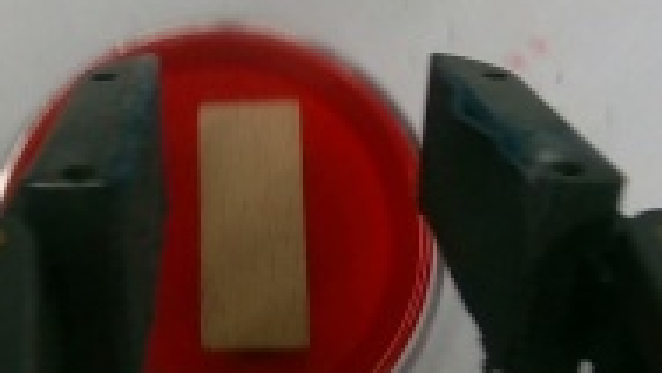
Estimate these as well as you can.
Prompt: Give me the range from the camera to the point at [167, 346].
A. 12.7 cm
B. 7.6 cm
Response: A

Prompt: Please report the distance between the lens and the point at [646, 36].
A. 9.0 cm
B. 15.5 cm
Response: B

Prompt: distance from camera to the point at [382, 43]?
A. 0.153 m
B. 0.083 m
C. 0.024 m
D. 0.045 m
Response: A

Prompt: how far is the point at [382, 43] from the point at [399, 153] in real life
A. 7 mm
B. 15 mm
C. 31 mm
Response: C

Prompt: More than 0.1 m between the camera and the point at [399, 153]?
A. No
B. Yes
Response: B

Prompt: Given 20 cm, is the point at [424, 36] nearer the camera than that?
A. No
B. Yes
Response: B

